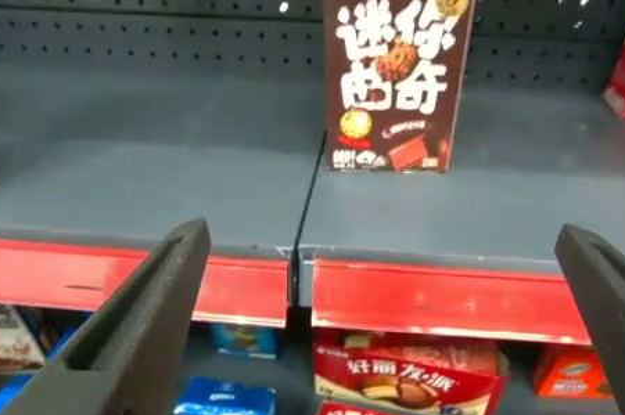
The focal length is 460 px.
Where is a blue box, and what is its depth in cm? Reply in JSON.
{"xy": [225, 410], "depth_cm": 50.2}
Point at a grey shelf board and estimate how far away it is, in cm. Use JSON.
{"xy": [132, 151], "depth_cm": 36.8}
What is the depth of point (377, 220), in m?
0.309
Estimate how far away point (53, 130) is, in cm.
38.5
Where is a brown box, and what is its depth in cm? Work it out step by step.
Position in the image: (394, 39)
Edge pixels: (326, 85), (460, 85)
Span in the image = 460 - 326 = 134 px
Actual span ≈ 9.6 cm
Distance from the camera = focal length × actual span / span in the image = 460 × 9.6 / 134 = 33.0 cm
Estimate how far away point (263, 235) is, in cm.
29.3
